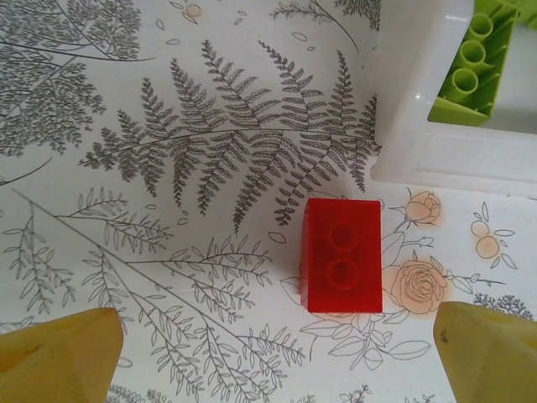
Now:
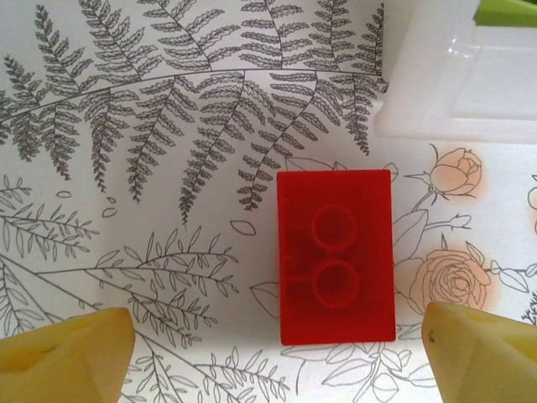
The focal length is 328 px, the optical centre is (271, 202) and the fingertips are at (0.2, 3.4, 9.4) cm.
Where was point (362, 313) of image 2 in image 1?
[360, 294]
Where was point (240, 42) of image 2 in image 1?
[280, 111]
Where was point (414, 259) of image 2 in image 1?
[394, 266]
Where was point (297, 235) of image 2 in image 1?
[319, 240]
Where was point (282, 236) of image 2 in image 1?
[310, 240]
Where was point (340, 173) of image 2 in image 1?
[349, 201]
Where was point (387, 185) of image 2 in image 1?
[379, 211]
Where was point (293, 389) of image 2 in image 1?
[307, 357]
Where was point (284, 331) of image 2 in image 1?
[309, 303]
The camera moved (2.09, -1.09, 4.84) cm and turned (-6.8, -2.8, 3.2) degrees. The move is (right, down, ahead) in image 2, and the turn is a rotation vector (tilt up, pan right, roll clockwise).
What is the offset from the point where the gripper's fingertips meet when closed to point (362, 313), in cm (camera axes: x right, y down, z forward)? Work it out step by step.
Same point in image 1: (360, 294)
Lens distortion: small
Without the rotation = (360, 294) rotated by (6.8, 2.8, -3.2) degrees = (379, 249)
Parallax in y = 249 − 313 = -64 px
Pixels from centre = 249 − 202 = 47 px
Depth = (focal length × move down − pixels from centre × move ahead) ÷ parallax = (328 × (-1.09) − 47 × 4.84) ÷ (-64) = (-357.52 − 227.48) ÷ (-64) = -585 ÷ (-64) = 9.1 cm
Right of the camera = (x − centre x) × depth ÷ focal length = (362 − 271) × 9.1 ÷ 328 = 2.5 cm
Down from the camera = (y − centre y) × depth ÷ focal length = (313 − 202) × 9.1 ÷ 328 = 3.1 cm
Offset = (right, down, depth) − fingertips = (2.5, 3.1, 9.1) − (0.2, 3.4, 9.4) = (2.3, -0.3, -0.3) cm
If I closed now, would that point be between the fingertips? maybe
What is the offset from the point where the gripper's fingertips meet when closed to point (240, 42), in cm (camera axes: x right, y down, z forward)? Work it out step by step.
Same point in image 1: (280, 111)
Lens distortion: small
Without the rotation = (280, 111) rotated by (6.8, 2.8, -3.2) degrees = (290, 66)
Parallax in x = 290 − 240 = 50 px
Pixels from centre = 290 − 271 = 19 px
Depth = (focal length × move right − pixels from centre × move ahead) ÷ parallax = (328 × 2.09 − 19 × 4.84) ÷ 50 = (685.52 − 91.96) ÷ 50 = 593.56 ÷ 50 = 11.9 cm
Right of the camera = (x − centre x) × depth ÷ focal length = (240 − 271) × 11.9 ÷ 328 = -1.1 cm
Down from the camera = (y − centre y) × depth ÷ focal length = (42 − 202) × 11.9 ÷ 328 = -5.8 cm
Offset = (right, down, depth) − fingertips = (-1.1, -5.8, 11.9) − (0.2, 3.4, 9.4) = (-1.3, -9.2, 2.5) cm
If I closed now, would that point be between the fingertips? no
